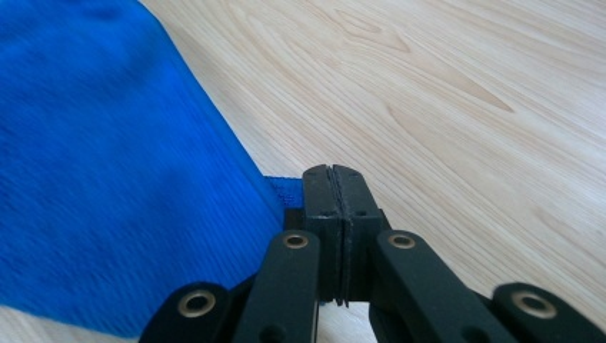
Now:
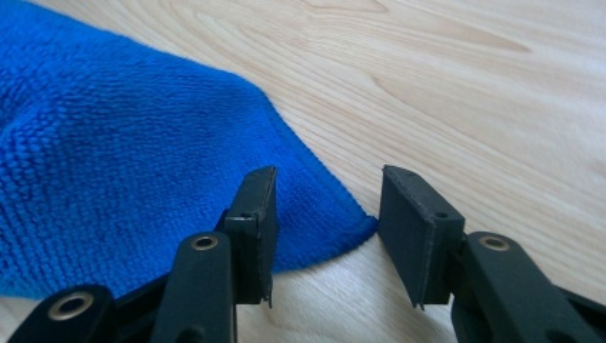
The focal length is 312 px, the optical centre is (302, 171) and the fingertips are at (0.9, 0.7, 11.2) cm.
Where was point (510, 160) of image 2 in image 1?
[478, 195]
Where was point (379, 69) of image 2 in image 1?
[393, 100]
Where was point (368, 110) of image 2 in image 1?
[379, 133]
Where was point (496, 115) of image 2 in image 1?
[475, 157]
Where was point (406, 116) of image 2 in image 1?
[407, 144]
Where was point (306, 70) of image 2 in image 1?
[335, 89]
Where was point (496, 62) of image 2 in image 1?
[485, 115]
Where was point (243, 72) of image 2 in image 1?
[283, 78]
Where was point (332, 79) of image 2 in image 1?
[355, 101]
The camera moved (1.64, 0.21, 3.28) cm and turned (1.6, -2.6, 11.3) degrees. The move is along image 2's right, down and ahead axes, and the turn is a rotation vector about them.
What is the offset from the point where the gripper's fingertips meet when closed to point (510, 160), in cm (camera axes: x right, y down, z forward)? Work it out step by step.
Same point in image 1: (478, 195)
Lens distortion: small
Without the rotation = (478, 195) rotated by (-1.6, 2.6, -11.3) degrees = (499, 167)
Disparity in x = 499 − 510 = -11 px
Pixels from centre = 499 − 302 = 197 px
Depth = (focal length × move right − pixels from centre × move ahead) ÷ disparity = (312 × 1.64 − 197 × 3.28) ÷ (-11) = (511.68 − 646.16) ÷ (-11) = -134.48 ÷ (-11) = 12.2 cm
Right of the camera = (x − centre x) × depth ÷ focal length = (510 − 302) × 12.2 ÷ 312 = 8.1 cm
Down from the camera = (y − centre y) × depth ÷ focal length = (160 − 171) × 12.2 ÷ 312 = -0.4 cm
From the fingertips = (right, down, depth) − fingertips = (8.1, -0.4, 12.2) − (0.9, 0.7, 11.2) = (7.2, -1.1, 1.0) cm
Between the fingers? no
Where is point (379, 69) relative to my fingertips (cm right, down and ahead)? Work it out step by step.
Same point in image 1: (393, 100)
Lens distortion: small
Without the rotation = (393, 100) rotated by (-1.6, 2.6, -11.3) degrees = (393, 90)
Disparity in y = 90 − 69 = 21 px
Pixels from centre = 90 − 171 = -81 px
Depth = (focal length × move down − pixels from centre × move ahead) ÷ disparity = (312 × 0.21 − (-81) × 3.28) ÷ 21 = (65.52 − (-265.68)) ÷ 21 = 331.2 ÷ 21 = 15.8 cm
Right of the camera = (x − centre x) × depth ÷ focal length = (379 − 302) × 15.8 ÷ 312 = 3.9 cm
Down from the camera = (y − centre y) × depth ÷ focal length = (69 − 171) × 15.8 ÷ 312 = -5.2 cm
From the fingertips = (right, down, depth) − fingertips = (3.9, -5.2, 15.8) − (0.9, 0.7, 11.2) = (3.0, -5.9, 4.6) cm
Between the fingers? no
